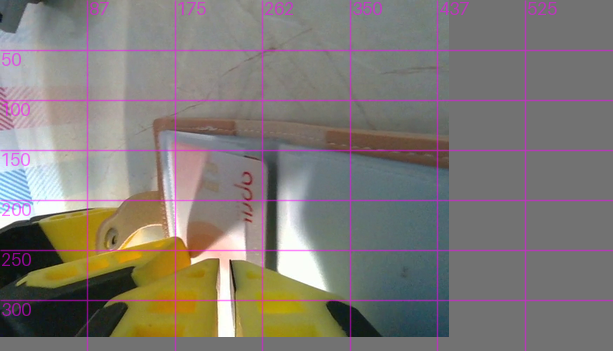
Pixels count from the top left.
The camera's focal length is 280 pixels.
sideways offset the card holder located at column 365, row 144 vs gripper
right 0.038 m
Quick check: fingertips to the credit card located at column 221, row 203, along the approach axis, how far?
0.023 m
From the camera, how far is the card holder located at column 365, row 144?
0.075 m
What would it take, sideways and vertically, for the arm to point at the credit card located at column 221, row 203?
left 0.002 m / up 0.013 m
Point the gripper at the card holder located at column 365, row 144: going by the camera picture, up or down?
up
